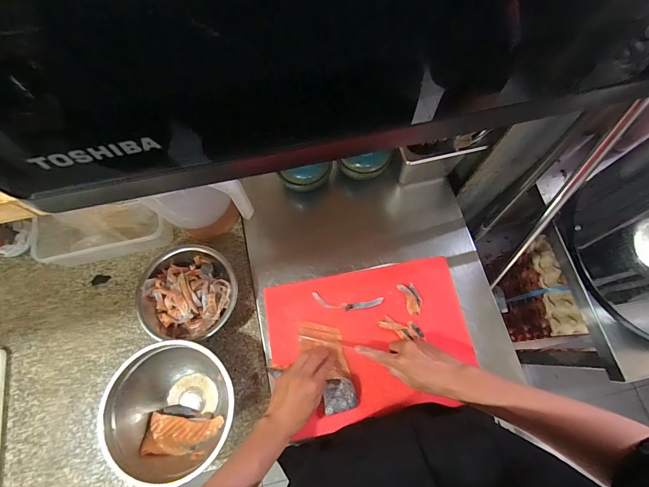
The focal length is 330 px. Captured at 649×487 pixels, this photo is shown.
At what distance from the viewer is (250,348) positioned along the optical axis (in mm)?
667

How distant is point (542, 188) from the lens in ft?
2.556

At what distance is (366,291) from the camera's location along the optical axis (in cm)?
67.3

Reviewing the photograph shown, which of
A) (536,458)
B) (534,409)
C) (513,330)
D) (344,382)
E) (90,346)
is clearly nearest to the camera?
(536,458)

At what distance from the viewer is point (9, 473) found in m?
0.611

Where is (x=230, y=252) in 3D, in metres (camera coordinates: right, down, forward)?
(-0.205, 0.020, 0.727)

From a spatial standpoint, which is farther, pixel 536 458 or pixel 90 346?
pixel 90 346

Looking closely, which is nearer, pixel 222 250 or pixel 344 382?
pixel 344 382

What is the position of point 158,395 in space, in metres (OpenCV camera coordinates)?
(-0.312, 0.286, 0.629)

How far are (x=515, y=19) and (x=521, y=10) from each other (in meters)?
0.013

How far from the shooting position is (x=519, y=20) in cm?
46.8

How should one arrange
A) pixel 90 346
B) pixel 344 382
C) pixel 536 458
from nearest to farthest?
pixel 536 458
pixel 344 382
pixel 90 346

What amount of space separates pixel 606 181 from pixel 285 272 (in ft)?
2.250

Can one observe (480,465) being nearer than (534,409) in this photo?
Yes

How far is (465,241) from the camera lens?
2.404 feet

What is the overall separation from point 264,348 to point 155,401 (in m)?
0.220

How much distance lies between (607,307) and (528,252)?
1.388 ft

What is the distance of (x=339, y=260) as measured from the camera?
72.1cm

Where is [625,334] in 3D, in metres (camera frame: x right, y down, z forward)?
(0.588, 0.178, 0.652)

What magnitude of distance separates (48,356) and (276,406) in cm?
50.1

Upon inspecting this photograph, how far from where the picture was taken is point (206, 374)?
641 mm

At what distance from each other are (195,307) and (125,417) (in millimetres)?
216

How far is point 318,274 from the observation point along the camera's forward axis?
0.707 m
